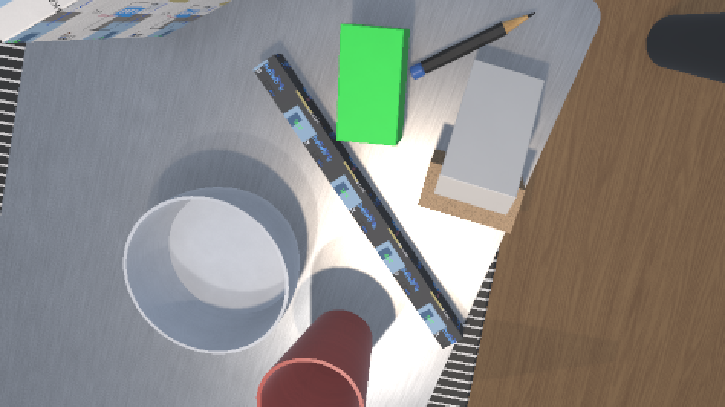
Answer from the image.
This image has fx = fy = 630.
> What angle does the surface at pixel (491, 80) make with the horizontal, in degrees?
41
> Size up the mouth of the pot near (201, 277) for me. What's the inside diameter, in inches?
5.0
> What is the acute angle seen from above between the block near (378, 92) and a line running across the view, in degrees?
87
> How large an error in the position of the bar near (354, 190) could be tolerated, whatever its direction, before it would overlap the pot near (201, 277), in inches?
2.0
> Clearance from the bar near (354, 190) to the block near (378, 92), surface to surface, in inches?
0.3
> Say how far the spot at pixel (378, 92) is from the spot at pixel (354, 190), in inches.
3.3
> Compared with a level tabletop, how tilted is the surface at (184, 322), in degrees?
85
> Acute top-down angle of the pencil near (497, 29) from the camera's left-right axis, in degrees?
27
